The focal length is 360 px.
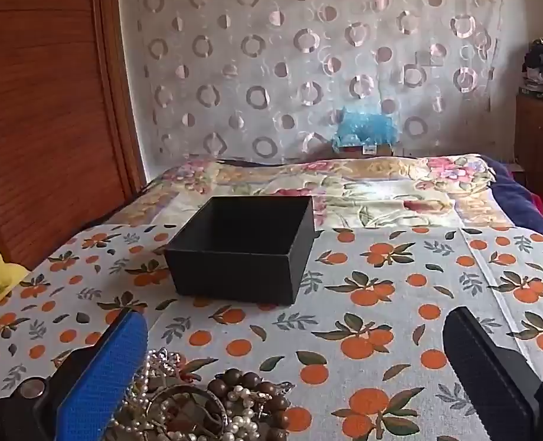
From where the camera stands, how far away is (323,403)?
234 millimetres

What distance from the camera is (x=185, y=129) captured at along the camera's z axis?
231.8 centimetres

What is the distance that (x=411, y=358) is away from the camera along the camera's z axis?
0.841 ft

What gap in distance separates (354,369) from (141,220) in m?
1.02

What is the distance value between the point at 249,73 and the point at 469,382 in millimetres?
2214

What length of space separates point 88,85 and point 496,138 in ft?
7.20

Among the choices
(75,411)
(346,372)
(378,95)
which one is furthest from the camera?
(378,95)

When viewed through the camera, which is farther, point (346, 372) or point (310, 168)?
point (310, 168)

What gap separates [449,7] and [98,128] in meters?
1.92

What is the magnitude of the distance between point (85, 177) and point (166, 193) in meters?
0.33

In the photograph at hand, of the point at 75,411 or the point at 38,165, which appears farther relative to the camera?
the point at 38,165

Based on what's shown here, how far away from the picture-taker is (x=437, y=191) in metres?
1.18

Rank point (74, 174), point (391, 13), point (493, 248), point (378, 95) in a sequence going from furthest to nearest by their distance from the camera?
point (378, 95) → point (391, 13) → point (74, 174) → point (493, 248)

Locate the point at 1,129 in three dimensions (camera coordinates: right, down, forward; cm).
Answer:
(-78.2, -25.2, 80.9)

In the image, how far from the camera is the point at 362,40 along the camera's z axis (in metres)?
1.88

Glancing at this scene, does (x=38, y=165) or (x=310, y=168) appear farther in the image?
(x=310, y=168)

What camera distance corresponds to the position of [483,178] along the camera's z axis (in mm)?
1214

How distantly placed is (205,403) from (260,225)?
9.52 inches

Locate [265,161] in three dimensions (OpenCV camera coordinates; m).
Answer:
(-0.041, -0.378, 2.309)

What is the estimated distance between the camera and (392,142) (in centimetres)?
197.7

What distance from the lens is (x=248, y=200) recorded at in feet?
1.44

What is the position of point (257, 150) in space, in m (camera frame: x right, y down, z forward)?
(-0.090, -0.444, 2.289)

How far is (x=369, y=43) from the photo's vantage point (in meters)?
1.87
